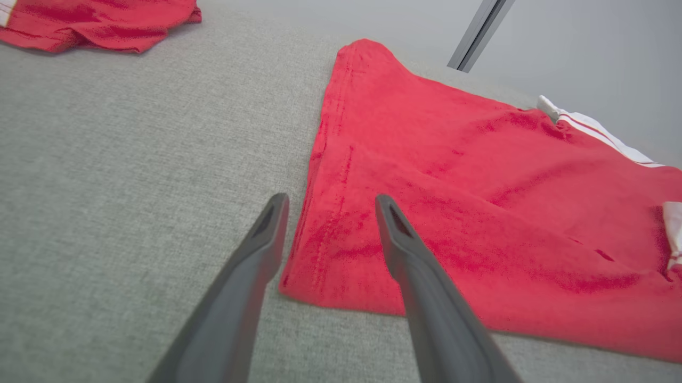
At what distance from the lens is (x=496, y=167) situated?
0.696 feet

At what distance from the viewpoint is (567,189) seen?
8.58 inches

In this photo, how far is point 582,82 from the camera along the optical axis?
64.7 cm

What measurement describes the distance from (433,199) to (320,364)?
10.8 cm

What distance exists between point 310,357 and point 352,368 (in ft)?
0.061

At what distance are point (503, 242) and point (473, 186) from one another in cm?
4.9

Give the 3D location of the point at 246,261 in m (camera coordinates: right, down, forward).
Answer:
(-0.027, 0.022, 0.073)

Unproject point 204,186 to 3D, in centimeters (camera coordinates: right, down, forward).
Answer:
(-7.5, 0.1, 14.2)

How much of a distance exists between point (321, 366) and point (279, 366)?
0.056 feet

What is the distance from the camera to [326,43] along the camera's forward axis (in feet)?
1.008

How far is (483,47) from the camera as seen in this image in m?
0.624

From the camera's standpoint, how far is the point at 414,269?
0.075 m

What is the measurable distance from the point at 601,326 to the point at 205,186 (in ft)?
0.792

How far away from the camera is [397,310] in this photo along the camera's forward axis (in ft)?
0.419

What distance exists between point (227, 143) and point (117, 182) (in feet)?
0.197

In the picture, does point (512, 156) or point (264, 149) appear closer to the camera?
point (264, 149)

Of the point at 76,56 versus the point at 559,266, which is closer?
the point at 559,266

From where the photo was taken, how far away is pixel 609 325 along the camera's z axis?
145 mm

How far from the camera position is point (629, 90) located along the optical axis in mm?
641

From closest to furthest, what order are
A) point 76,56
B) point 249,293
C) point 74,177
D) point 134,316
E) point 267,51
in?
point 249,293 < point 134,316 < point 74,177 < point 76,56 < point 267,51

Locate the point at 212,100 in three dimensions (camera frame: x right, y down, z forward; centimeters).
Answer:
(-9.1, -6.1, 18.4)

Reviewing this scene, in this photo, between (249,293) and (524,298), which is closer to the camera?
(249,293)

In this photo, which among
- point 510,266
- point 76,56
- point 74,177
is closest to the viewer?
point 74,177
